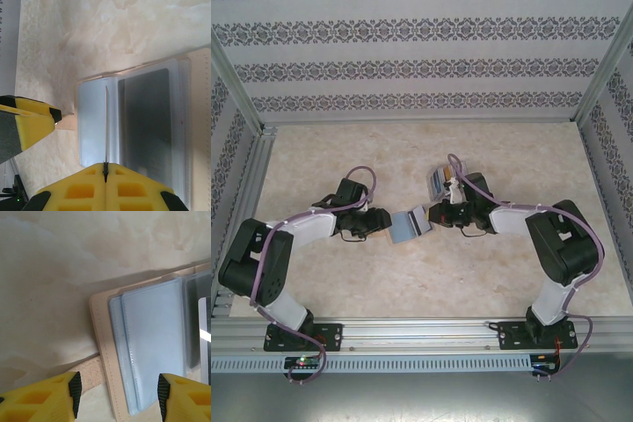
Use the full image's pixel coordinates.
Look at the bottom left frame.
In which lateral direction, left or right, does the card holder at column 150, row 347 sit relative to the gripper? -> right
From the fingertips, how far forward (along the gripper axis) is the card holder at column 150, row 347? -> about 4.2 centimetres
